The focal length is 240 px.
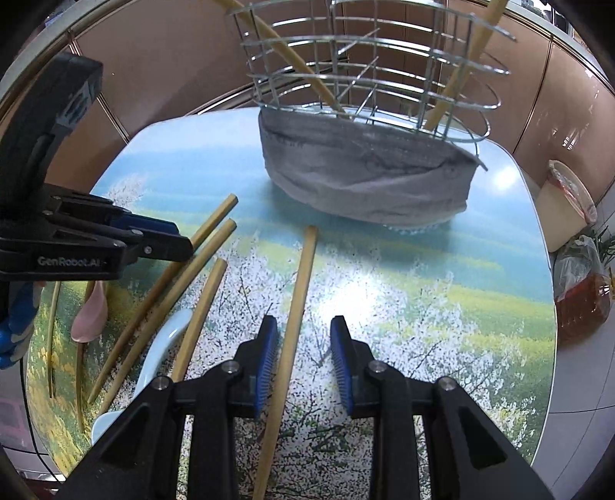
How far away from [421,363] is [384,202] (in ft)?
0.309

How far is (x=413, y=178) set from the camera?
0.100m

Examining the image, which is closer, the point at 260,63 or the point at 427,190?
the point at 427,190

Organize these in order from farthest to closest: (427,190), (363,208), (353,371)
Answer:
(363,208)
(427,190)
(353,371)

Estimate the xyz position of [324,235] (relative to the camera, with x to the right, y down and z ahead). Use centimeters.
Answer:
(1.4, -1.6, 16.1)

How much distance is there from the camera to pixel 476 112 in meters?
0.669

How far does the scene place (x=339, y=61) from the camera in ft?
1.478

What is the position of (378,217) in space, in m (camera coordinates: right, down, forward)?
(0.043, -0.024, 0.131)

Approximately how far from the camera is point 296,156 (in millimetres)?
121

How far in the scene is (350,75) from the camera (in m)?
0.505

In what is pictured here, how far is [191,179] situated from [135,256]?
131mm

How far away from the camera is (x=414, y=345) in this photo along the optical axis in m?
0.121

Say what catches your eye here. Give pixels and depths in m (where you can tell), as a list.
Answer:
- cream bin (565, 208)
- bagged bottle (584, 300)
- light blue spoon (162, 346): 0.136 m
- pink spoon (90, 312)
- wire utensil basket (365, 77)

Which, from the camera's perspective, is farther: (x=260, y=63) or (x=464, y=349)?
(x=260, y=63)

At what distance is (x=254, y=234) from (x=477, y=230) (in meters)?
0.173

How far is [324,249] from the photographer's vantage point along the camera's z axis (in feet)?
0.514

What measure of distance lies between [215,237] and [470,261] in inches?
7.44

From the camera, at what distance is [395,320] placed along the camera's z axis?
0.130 metres
